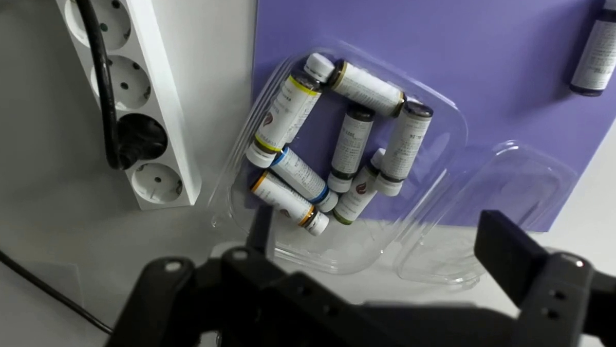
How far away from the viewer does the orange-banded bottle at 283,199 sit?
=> 0.343 m
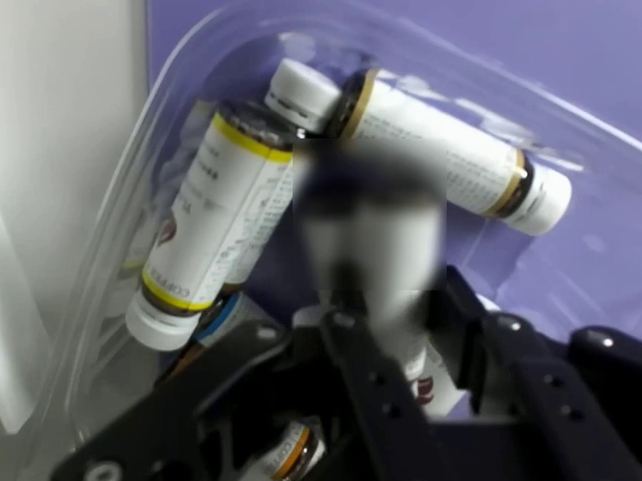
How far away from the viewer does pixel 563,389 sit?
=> 0.098 m
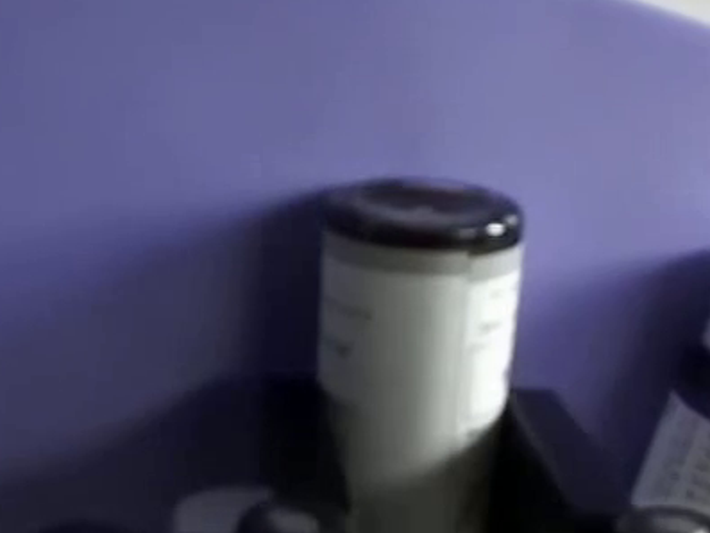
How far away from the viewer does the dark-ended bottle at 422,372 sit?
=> 0.158 m
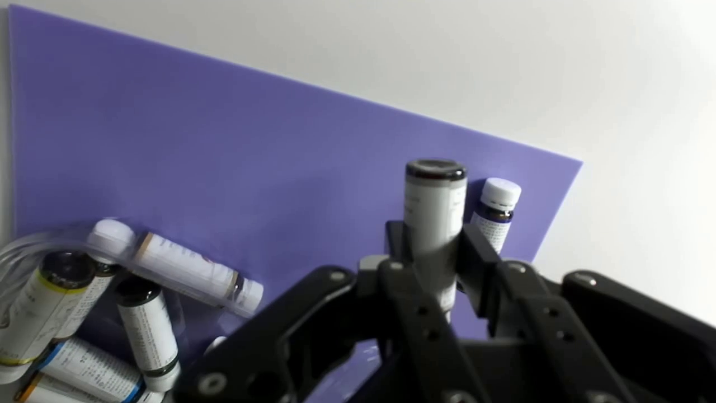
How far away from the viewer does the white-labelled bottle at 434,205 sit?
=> 0.149 m
